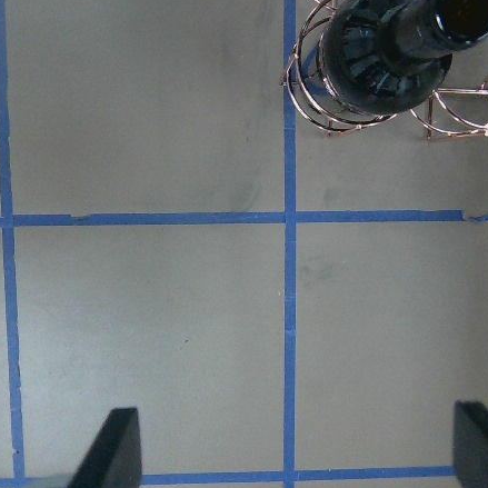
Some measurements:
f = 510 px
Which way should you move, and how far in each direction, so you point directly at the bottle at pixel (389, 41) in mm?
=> The in-plane displacement between the gripper axis and the bottle at pixel (389, 41) amounts to 51 millimeters to the right and 137 millimeters up.
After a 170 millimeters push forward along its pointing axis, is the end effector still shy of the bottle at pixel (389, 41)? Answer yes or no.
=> No.
